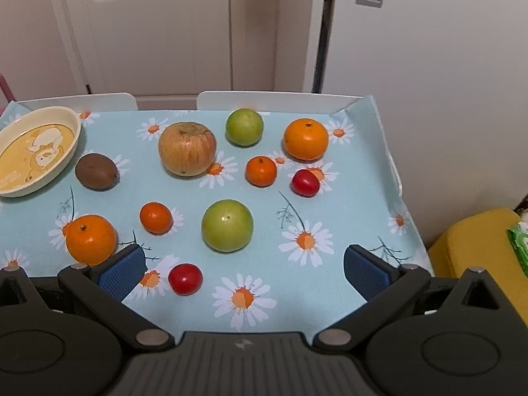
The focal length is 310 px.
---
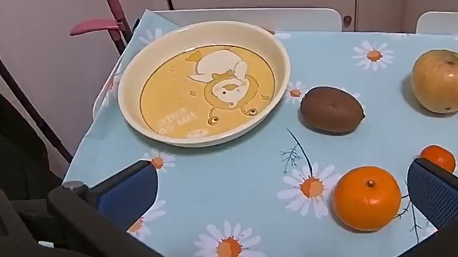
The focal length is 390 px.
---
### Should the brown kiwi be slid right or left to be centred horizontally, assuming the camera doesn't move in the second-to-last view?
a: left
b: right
b

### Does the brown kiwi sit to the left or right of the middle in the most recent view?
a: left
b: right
b

